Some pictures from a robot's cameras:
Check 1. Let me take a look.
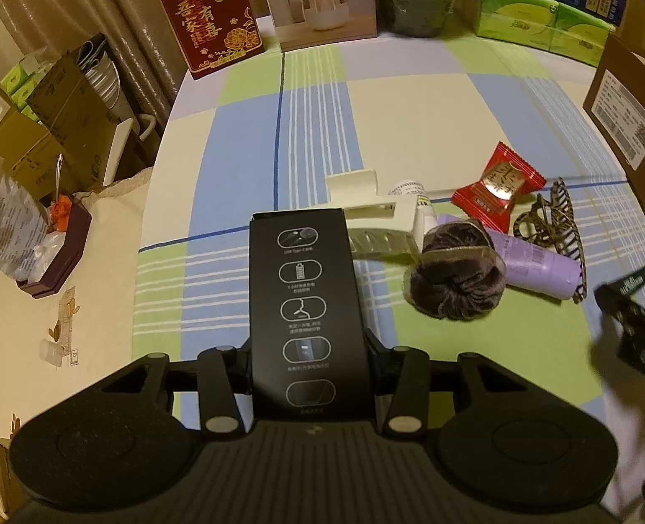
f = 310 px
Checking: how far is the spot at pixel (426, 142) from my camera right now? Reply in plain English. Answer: Relative to the camera, the spot at pixel (426, 142) sits at a depth of 24.4 cm.
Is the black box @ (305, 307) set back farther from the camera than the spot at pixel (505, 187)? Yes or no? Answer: no
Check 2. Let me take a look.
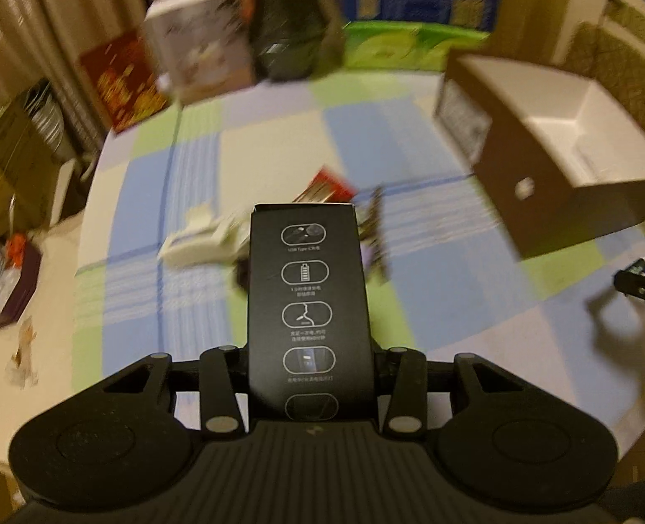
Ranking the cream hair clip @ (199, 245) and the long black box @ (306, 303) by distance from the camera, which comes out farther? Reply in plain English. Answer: Checking the cream hair clip @ (199, 245) against the long black box @ (306, 303), the farther from the camera turns out to be the cream hair clip.
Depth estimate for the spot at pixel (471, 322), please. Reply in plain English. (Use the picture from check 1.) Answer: The estimated depth of the spot at pixel (471, 322) from the camera is 17.8 cm.
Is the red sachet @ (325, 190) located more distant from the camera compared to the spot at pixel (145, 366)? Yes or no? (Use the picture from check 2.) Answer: yes
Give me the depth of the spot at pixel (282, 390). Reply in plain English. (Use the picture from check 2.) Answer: Along the camera's viewing axis, the spot at pixel (282, 390) is 9.7 cm out.
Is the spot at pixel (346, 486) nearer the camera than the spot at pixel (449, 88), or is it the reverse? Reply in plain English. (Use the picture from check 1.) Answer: The spot at pixel (346, 486) and the spot at pixel (449, 88) differ in depth, and the closer of them is the spot at pixel (346, 486).
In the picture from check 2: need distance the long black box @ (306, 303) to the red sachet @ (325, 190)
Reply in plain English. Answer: The straight-line distance between the long black box @ (306, 303) and the red sachet @ (325, 190) is 21.1 cm.
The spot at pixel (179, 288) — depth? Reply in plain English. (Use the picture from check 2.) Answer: Measured from the camera, the spot at pixel (179, 288) is 27.9 cm away.
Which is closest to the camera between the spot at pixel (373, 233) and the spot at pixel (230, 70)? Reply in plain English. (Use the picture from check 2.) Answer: Of the spot at pixel (373, 233) and the spot at pixel (230, 70), the camera is closer to the spot at pixel (373, 233).
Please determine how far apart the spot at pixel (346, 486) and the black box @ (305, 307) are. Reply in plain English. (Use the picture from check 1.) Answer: The distance from the spot at pixel (346, 486) to the black box @ (305, 307) is 7.1 cm.
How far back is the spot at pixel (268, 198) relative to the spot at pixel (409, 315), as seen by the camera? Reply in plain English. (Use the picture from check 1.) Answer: With the spot at pixel (409, 315) set to zero depth, the spot at pixel (268, 198) sits at 5.2 cm.
